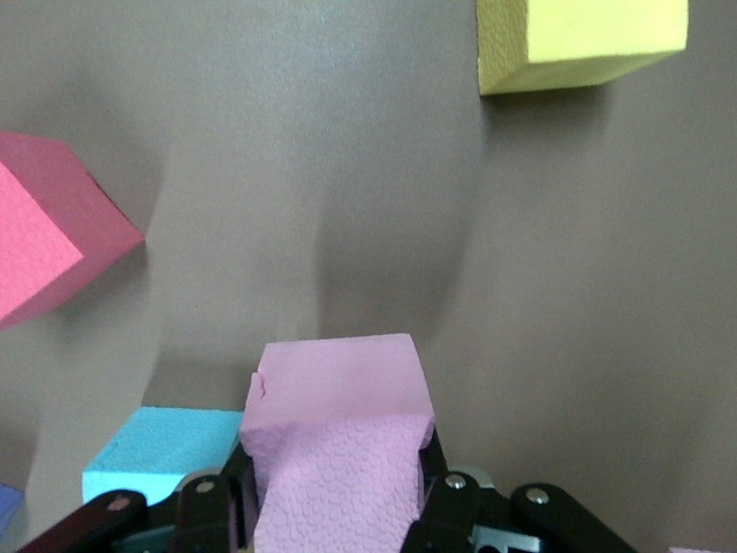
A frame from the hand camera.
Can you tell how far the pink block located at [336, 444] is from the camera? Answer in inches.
Depth: 5.1 inches.

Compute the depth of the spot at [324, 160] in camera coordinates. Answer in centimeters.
Depth: 22.8 centimeters.

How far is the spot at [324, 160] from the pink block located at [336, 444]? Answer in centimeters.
14.7 centimeters or so.

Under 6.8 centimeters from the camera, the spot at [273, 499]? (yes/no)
No.

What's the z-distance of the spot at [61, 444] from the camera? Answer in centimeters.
I'd say 25.0 centimeters.

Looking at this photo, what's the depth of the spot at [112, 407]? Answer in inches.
It's roughly 9.8 inches from the lens.

